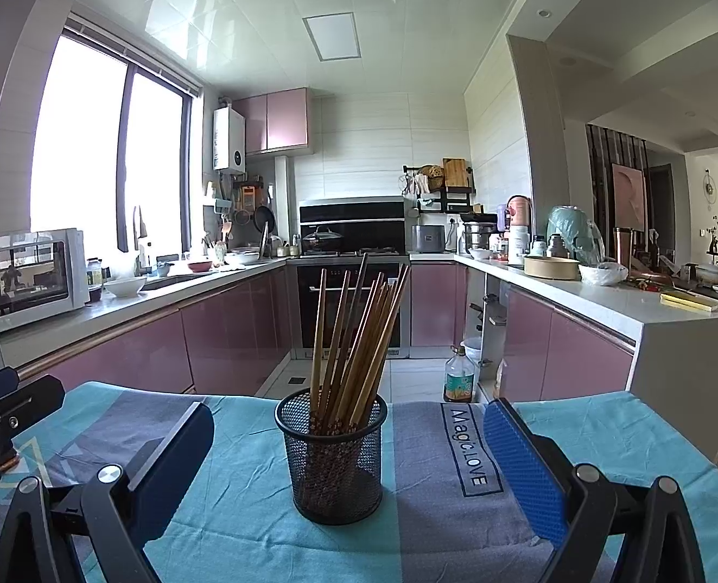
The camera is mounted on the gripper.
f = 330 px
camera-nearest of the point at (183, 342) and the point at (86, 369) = point at (86, 369)
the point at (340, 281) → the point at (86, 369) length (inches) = 77
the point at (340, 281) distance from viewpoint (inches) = 97
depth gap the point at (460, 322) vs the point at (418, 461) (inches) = 79
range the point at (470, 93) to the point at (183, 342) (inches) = 110
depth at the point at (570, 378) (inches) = 30
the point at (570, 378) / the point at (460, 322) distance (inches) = 62
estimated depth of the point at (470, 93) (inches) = 93
